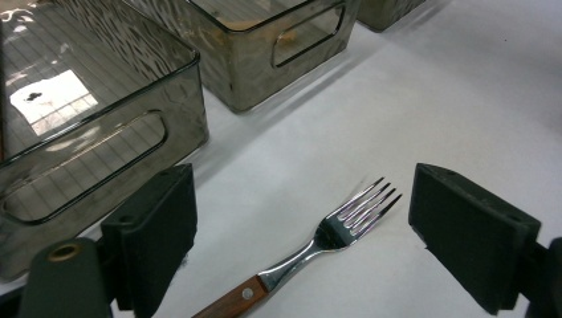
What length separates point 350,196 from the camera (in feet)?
0.678

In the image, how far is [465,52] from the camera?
0.316m

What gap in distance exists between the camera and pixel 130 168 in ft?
0.563

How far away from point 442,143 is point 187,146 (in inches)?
8.08

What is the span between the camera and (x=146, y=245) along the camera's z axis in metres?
0.065

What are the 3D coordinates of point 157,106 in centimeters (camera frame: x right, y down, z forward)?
(-6.8, -2.9, 15.7)

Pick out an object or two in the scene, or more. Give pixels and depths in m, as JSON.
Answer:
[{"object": "fork", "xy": [318, 244], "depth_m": 0.184}]

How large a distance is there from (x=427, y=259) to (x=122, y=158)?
22.0 centimetres

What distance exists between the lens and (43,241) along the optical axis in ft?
0.506

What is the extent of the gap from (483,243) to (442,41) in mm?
324

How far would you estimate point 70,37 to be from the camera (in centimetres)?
27.0

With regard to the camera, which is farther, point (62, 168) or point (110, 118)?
point (62, 168)

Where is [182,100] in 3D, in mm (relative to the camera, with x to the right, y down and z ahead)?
(-58, -35, 170)

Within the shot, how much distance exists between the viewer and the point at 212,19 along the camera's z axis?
18.2 centimetres

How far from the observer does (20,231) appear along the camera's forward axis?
0.139 meters

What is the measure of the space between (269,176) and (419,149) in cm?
12.7

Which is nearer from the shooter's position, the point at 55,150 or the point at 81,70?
the point at 55,150

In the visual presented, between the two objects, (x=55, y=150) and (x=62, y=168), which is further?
(x=62, y=168)
